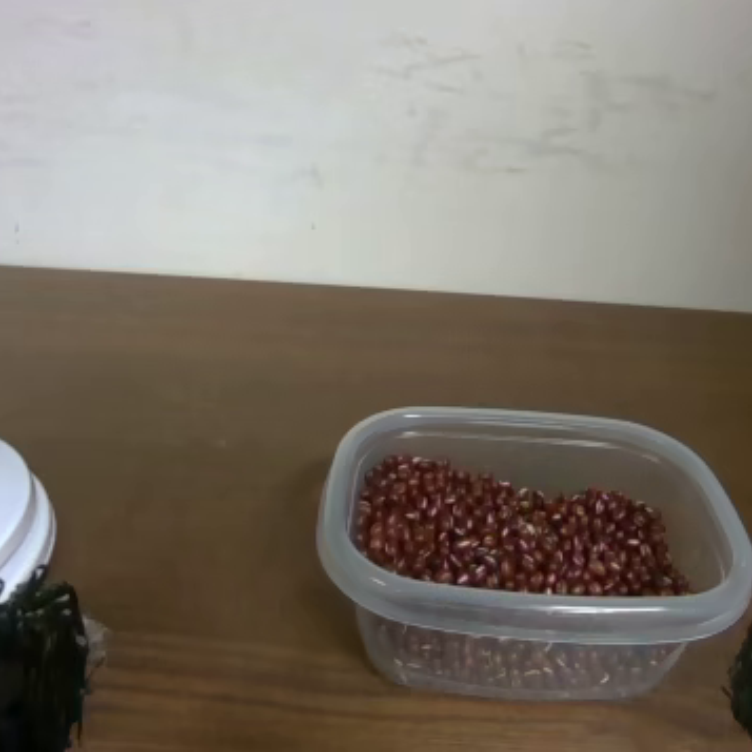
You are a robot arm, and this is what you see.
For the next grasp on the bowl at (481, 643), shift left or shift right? right
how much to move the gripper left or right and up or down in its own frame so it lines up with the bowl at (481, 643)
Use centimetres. 2.1 to the right; 11.8 down
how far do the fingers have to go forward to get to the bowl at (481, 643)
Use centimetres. 11.0
